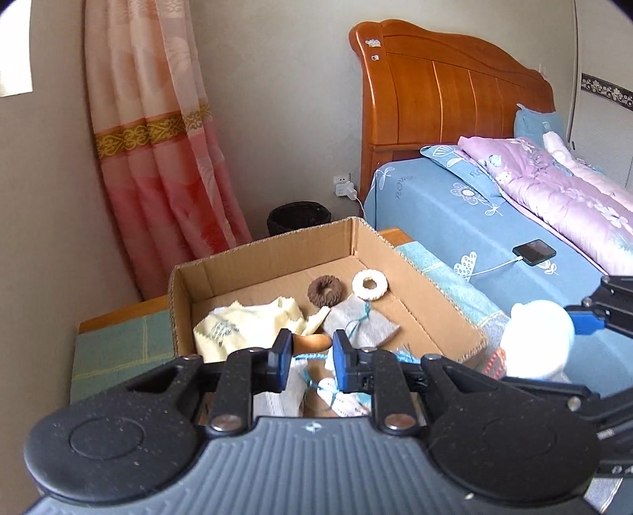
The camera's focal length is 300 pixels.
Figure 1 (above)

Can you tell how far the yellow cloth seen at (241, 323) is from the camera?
12.6 in
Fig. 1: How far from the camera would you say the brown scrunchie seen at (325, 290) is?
14.8 in
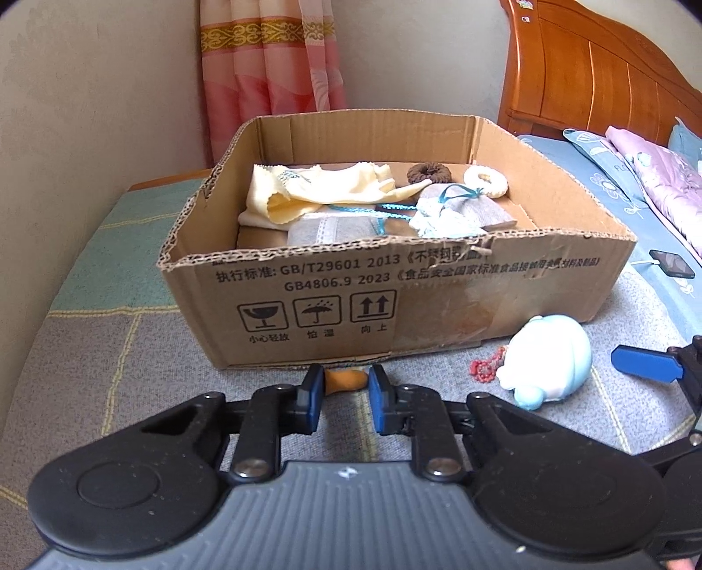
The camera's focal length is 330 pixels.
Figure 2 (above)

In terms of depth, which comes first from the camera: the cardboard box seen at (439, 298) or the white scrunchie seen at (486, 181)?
the cardboard box
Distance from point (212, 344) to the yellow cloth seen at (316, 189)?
5.8 in
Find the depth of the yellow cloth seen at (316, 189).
9.6 in
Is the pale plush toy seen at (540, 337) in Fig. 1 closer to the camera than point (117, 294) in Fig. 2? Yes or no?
yes
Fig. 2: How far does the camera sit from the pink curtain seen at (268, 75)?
23.5 in
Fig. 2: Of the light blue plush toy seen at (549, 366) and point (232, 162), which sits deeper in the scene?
point (232, 162)
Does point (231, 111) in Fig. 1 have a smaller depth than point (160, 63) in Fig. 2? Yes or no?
no
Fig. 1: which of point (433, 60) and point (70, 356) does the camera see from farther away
point (433, 60)
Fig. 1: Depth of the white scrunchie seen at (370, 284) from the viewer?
14.8 in
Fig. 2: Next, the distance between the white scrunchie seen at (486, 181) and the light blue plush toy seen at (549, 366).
8.8 in
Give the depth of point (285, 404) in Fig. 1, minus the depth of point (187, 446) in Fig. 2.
6.7 in
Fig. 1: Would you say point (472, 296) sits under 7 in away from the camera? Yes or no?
no
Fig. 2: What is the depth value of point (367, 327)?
6.2 in
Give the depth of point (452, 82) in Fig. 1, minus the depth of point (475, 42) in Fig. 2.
8.8 in
